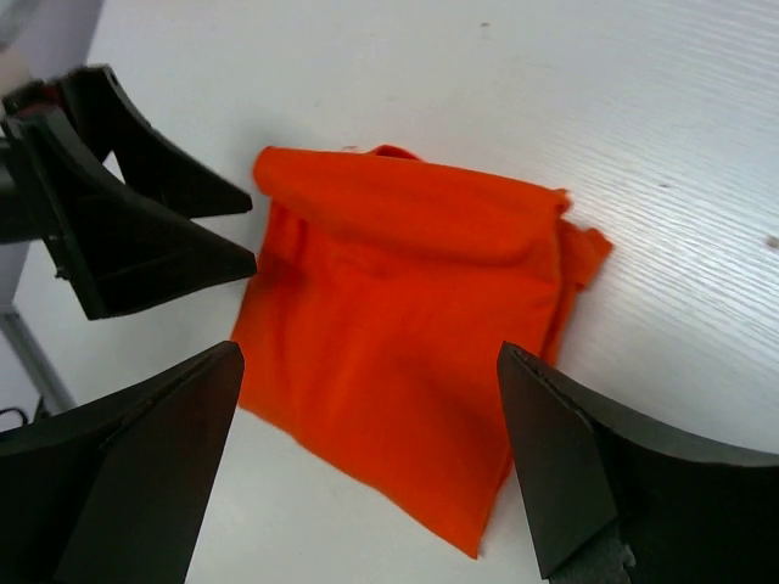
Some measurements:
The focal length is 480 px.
The orange cloth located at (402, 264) — how far ahead of the fingertips along the approach axis?
Roughly 4.4 inches ahead of the tips.
How far should the hand move laterally to line up with the orange cloth?
0.5 inches right or so.
